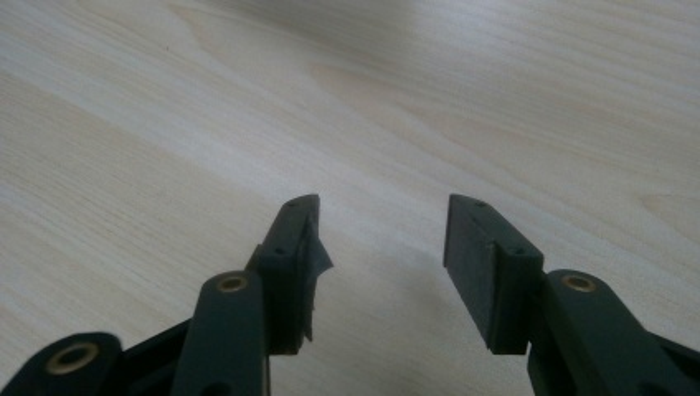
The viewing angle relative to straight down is 19 deg.
